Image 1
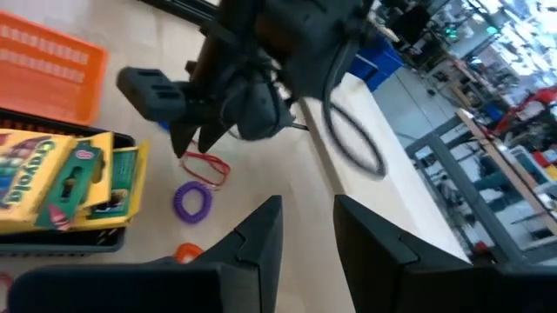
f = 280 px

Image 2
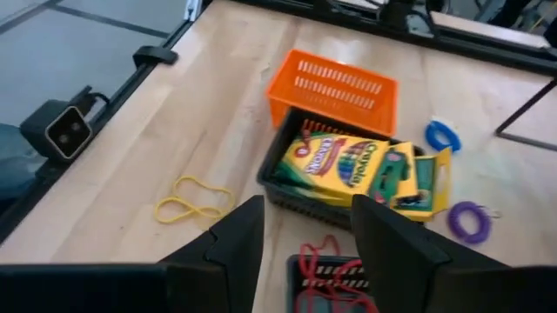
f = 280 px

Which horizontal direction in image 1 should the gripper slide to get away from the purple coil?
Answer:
Right
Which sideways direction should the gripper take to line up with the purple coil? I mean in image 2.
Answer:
Right
